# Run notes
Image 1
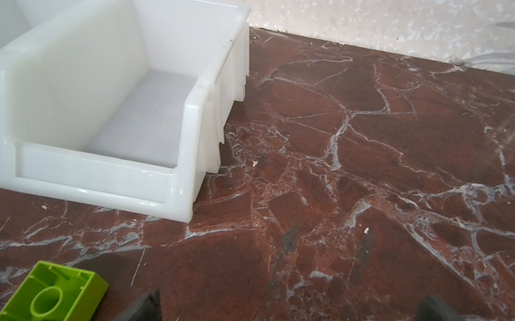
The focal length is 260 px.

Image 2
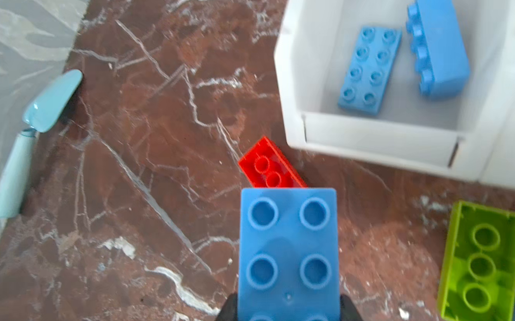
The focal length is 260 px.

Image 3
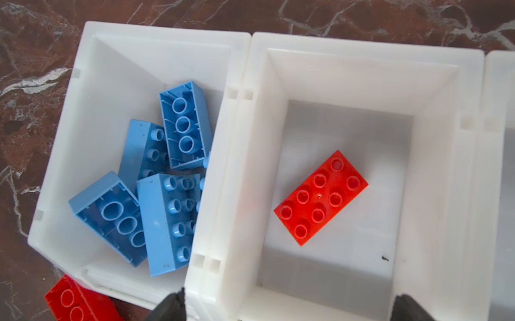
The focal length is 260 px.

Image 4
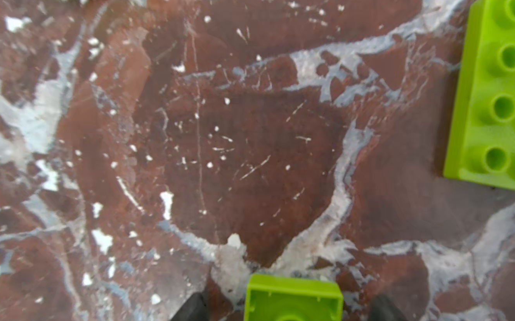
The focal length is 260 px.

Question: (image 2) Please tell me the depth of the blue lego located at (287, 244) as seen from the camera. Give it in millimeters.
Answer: 83

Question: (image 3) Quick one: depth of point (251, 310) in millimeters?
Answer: 174

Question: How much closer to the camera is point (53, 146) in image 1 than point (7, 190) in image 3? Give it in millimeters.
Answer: 105

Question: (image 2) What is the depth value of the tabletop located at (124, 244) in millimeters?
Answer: 292

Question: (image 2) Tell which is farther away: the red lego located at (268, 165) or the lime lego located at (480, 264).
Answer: red lego

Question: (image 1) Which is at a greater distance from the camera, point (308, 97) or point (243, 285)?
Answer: point (308, 97)

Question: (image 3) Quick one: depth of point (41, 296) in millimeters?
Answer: 274

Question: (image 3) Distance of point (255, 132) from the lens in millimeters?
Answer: 151

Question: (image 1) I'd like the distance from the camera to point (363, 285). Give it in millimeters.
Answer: 165

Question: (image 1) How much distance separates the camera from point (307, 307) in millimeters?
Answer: 158

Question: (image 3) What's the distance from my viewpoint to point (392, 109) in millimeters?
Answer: 189

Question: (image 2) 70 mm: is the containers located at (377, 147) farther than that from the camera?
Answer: yes

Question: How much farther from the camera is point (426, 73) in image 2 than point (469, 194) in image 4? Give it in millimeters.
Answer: 65

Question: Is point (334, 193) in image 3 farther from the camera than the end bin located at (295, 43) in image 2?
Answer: yes

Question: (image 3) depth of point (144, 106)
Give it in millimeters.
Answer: 237

